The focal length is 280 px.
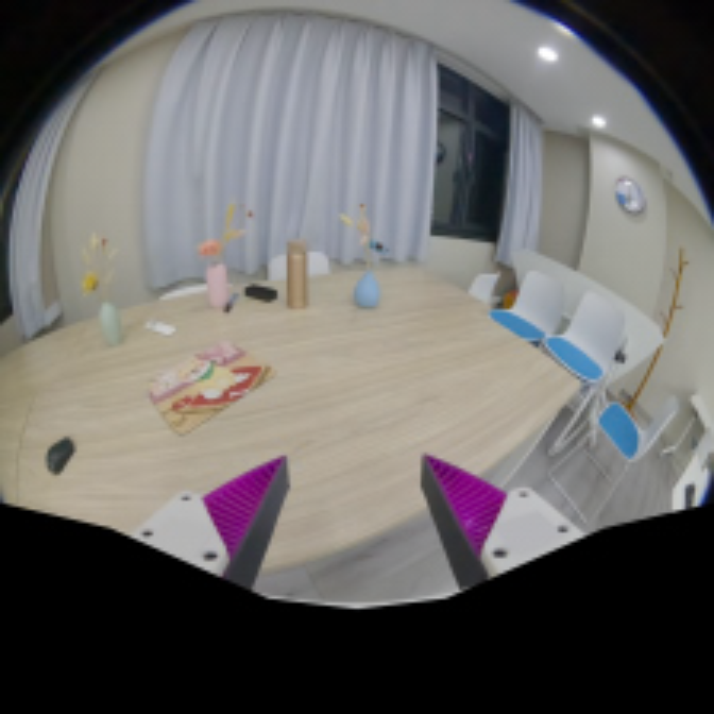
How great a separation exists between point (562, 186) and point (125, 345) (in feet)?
11.761

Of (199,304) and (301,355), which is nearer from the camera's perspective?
(301,355)

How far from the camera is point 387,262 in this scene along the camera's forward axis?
1.769m

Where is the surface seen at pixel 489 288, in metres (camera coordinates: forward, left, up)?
(1.720, -0.900, 0.461)

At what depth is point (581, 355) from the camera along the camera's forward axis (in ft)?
4.338

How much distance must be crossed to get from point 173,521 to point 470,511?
0.117 meters

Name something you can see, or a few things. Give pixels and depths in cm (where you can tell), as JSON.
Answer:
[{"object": "small dark mouse", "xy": [58, 454]}, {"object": "long wooden table", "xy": [352, 400], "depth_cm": 53.5}]

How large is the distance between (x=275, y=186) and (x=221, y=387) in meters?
1.098

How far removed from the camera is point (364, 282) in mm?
856

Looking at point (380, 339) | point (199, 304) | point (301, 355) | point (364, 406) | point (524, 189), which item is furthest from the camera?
point (524, 189)

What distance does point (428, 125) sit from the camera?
1271mm

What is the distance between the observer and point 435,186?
1.778 m

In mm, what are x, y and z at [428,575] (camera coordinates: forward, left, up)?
(840, -291, -897)

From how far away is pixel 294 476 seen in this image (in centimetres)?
37.9

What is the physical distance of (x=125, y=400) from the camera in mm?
434

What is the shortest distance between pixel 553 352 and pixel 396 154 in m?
1.477

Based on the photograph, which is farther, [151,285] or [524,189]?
[524,189]

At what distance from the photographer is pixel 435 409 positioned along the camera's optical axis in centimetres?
53.4
